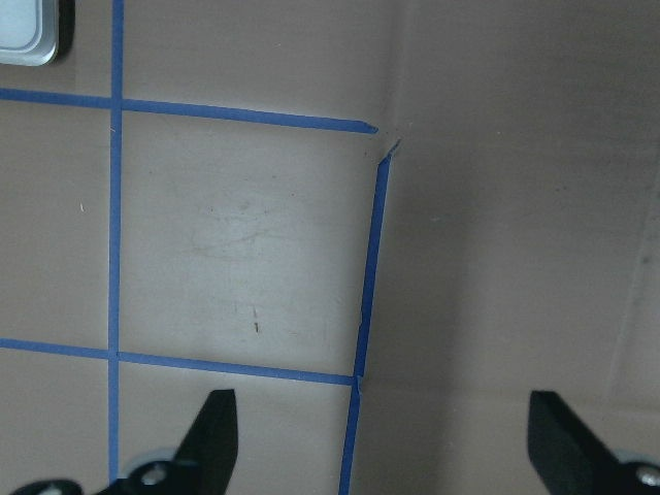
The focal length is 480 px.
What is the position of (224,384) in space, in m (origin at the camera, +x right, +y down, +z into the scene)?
(-0.106, 0.129, 0.448)

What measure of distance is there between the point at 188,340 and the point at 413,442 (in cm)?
23.3

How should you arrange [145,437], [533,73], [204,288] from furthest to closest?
[145,437] > [204,288] > [533,73]

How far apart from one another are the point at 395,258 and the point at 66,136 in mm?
293

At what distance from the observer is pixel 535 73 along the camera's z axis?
1.249ft

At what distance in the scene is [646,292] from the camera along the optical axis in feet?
1.408

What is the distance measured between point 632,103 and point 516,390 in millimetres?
266

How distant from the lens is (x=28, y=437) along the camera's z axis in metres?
0.466

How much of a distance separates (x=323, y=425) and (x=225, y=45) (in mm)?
346

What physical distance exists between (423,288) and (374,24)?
220 millimetres

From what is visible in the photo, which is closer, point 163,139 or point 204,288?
point 163,139

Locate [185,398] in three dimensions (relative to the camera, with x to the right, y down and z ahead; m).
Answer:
(-0.144, 0.144, 0.453)

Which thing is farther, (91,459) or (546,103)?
(91,459)

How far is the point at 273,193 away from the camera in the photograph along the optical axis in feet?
1.332

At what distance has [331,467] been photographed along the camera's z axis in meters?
0.470

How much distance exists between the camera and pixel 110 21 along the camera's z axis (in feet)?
1.237

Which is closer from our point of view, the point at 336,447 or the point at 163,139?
the point at 163,139

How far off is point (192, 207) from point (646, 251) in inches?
15.52

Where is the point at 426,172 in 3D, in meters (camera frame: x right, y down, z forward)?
(0.073, -0.061, 0.400)

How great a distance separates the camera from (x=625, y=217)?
0.410m

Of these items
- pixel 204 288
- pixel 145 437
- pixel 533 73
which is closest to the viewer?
pixel 533 73

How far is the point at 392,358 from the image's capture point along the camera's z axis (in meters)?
0.441

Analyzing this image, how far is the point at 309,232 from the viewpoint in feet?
1.356
